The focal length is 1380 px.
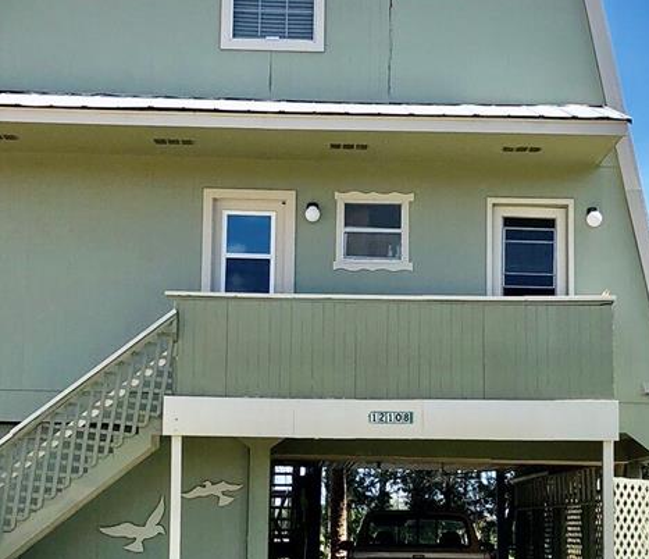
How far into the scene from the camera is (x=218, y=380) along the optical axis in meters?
14.8

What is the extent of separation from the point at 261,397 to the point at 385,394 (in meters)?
1.34

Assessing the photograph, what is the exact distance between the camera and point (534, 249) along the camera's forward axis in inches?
663

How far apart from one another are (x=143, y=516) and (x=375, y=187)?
15.5 feet

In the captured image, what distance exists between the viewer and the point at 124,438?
14612mm

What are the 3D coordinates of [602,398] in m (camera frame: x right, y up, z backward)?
(3.01, -1.29, -15.07)

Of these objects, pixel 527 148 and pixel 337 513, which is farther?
pixel 337 513

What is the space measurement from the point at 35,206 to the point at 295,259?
10.4 feet

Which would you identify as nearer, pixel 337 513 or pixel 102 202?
pixel 102 202

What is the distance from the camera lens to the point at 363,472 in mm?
46157

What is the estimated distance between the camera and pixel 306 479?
971 inches

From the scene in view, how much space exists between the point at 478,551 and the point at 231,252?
5721 millimetres

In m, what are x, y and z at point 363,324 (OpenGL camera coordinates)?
(0.42, -0.49, -15.02)

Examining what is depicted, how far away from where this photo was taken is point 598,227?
16.7 meters

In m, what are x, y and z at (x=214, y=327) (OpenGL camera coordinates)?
(-1.19, -0.52, -14.91)

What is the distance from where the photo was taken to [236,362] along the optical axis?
14.9 meters

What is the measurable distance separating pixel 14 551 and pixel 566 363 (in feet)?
20.3

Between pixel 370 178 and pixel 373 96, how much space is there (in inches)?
38.6

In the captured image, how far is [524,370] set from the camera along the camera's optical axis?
15104 mm

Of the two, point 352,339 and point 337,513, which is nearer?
point 352,339

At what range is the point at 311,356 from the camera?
1492 centimetres
